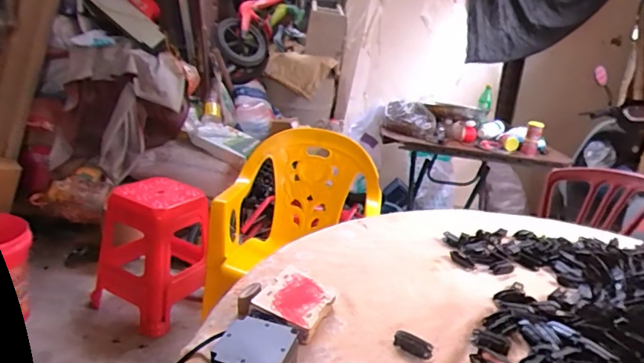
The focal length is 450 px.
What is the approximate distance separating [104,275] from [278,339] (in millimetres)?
1562

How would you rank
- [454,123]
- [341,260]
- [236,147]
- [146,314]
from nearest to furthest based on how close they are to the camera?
1. [341,260]
2. [146,314]
3. [454,123]
4. [236,147]

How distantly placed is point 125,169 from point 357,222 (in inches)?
70.46

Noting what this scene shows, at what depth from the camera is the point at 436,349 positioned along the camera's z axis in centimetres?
57.3

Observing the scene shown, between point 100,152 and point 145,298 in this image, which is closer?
point 145,298

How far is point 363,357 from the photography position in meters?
0.55

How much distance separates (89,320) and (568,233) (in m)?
1.73

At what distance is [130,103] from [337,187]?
1.27m

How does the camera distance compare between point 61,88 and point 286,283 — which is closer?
point 286,283

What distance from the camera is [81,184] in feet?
7.54

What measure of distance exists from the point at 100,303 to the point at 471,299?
164.3 centimetres

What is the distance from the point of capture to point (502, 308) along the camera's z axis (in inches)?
26.12

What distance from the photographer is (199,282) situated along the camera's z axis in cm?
183.0

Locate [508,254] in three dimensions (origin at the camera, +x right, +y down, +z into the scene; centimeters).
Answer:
(35.5, 13.8, 85.4)

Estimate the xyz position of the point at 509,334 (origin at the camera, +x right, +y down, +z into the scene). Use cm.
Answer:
(25.5, 20.8, 61.1)

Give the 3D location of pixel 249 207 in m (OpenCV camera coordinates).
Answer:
(-0.380, 0.134, 2.348)

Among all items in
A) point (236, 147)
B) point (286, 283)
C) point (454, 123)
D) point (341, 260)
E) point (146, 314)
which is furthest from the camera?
point (236, 147)

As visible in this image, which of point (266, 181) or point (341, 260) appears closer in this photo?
point (341, 260)

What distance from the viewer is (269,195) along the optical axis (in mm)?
2341

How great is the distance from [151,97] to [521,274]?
6.700 ft

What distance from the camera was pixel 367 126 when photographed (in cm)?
229.5

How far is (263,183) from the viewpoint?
93.83 inches

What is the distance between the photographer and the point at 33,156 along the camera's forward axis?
235.0cm
